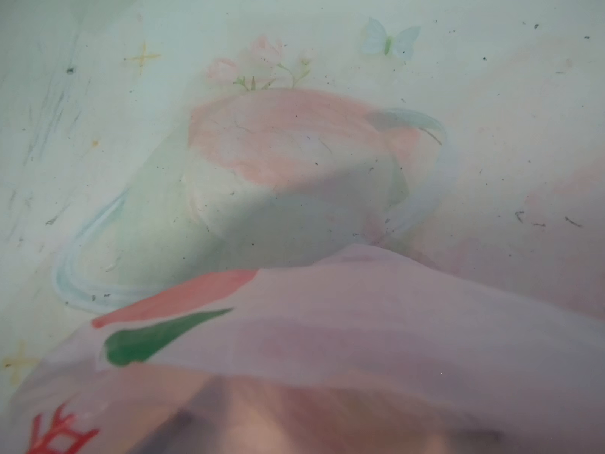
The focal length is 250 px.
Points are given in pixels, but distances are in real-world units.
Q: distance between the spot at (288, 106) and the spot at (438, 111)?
~0.109 metres.
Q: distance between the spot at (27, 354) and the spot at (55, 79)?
~0.199 metres.
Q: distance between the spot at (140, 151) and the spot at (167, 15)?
~0.122 metres.
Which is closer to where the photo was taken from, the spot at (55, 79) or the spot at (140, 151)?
The spot at (140, 151).
